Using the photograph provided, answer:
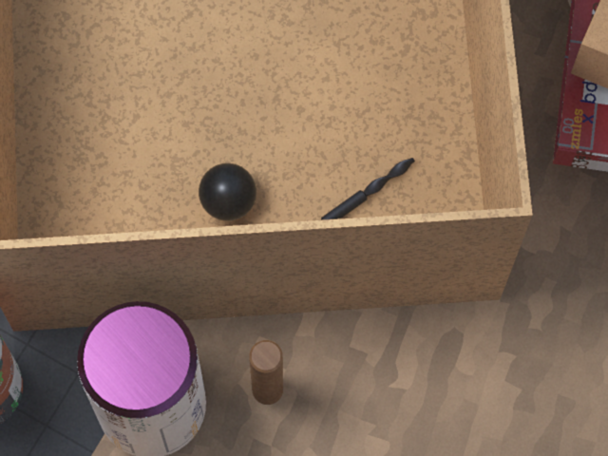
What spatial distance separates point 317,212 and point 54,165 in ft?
0.552

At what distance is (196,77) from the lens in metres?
1.244

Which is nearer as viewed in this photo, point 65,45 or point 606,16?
point 606,16

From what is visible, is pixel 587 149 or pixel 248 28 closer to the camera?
pixel 587 149

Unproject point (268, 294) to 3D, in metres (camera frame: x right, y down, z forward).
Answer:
(-0.021, 0.039, 1.155)

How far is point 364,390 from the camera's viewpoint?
1.186 meters

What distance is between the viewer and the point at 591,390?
1187 millimetres

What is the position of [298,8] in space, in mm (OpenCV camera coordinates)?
(-3, -142, 1259)

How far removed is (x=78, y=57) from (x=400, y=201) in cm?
22.7

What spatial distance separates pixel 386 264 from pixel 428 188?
12.3 centimetres

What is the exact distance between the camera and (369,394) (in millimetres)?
1186

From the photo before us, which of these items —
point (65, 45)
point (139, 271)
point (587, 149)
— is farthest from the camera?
point (65, 45)

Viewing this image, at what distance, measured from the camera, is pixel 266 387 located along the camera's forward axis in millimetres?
1136

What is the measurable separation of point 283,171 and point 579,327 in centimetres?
20.8

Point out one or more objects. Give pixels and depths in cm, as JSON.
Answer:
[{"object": "cylinder", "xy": [266, 371], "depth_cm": 110.1}]

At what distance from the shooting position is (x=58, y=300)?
113.7 centimetres

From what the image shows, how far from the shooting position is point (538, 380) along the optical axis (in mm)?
1189

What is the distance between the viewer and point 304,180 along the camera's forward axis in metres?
1.224
